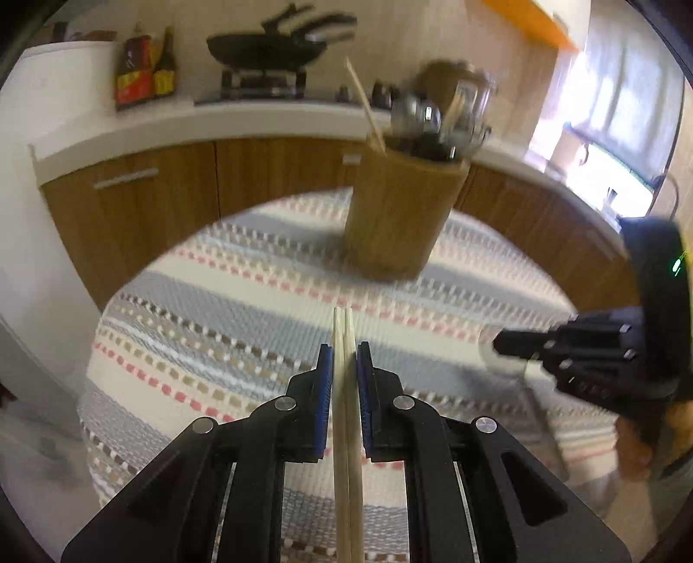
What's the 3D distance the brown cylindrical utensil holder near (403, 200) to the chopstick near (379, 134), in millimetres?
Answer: About 64 mm.
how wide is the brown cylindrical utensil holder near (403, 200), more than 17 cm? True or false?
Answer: False.
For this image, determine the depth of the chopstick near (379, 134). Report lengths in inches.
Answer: About 7.8 in.
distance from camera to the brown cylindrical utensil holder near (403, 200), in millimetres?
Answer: About 199 mm.
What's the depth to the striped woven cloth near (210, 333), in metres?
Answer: About 0.188 m.
